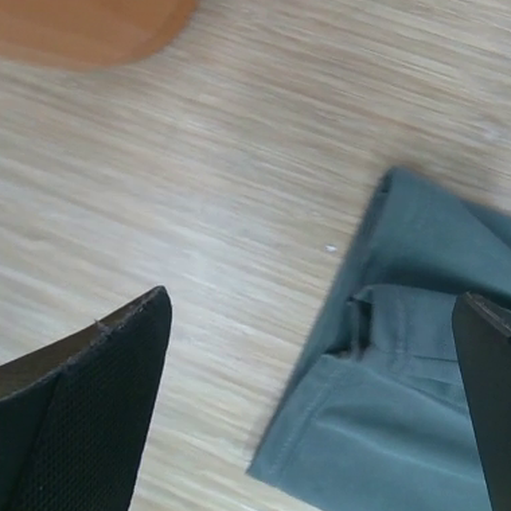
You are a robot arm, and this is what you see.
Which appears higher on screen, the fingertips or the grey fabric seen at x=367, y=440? the fingertips
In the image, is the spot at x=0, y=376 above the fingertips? no
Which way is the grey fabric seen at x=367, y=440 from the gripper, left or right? right
